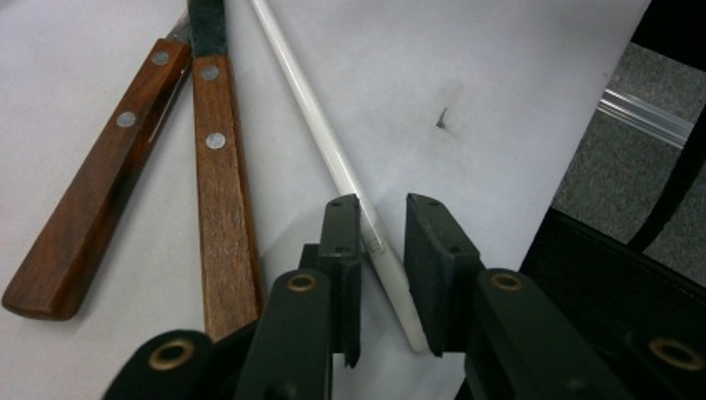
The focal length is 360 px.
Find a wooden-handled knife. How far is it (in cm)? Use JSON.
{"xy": [47, 287], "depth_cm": 9.5}
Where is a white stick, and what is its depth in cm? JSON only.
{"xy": [385, 260], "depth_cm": 10.0}
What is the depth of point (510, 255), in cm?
11.3
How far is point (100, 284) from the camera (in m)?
0.10
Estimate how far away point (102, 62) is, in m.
0.14
